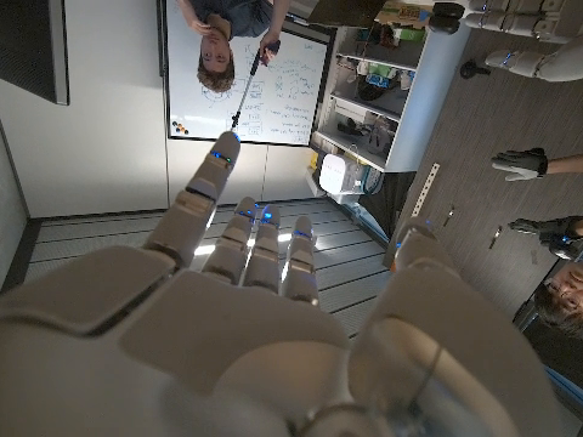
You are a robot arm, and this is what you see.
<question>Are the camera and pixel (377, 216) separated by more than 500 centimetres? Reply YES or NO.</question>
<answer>NO</answer>
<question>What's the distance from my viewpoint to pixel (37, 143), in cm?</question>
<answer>roughly 186.9 centimetres</answer>
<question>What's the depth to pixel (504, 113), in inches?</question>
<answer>roughly 56.8 inches</answer>
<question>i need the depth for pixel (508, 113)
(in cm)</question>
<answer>roughly 143.2 centimetres</answer>
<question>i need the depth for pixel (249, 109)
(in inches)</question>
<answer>roughly 80.6 inches</answer>
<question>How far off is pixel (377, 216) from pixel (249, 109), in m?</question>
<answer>roughly 1.395 metres</answer>
